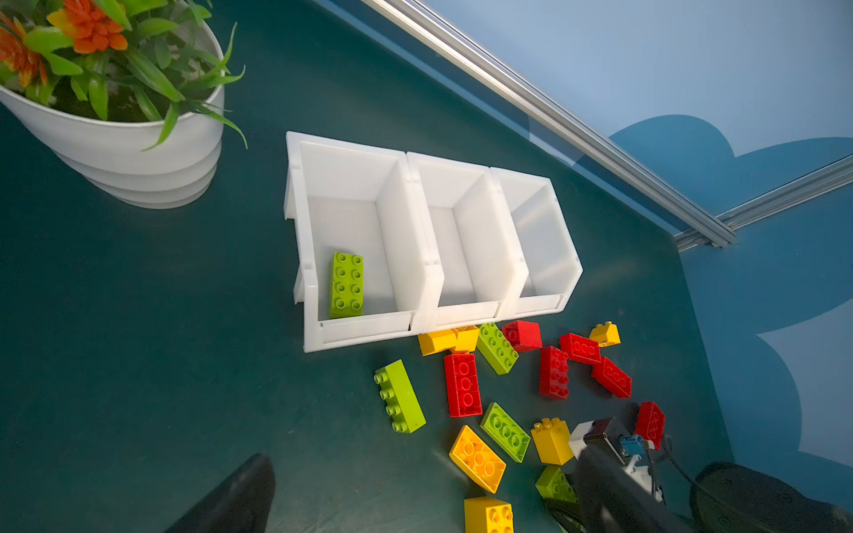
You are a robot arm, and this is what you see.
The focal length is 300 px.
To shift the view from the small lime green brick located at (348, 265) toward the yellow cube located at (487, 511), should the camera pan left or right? Right
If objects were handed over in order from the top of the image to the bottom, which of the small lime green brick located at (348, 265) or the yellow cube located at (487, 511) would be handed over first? The small lime green brick
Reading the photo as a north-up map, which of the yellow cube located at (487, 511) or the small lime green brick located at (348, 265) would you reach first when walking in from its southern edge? The yellow cube
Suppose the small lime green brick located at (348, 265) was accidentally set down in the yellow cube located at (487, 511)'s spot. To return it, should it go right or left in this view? Left
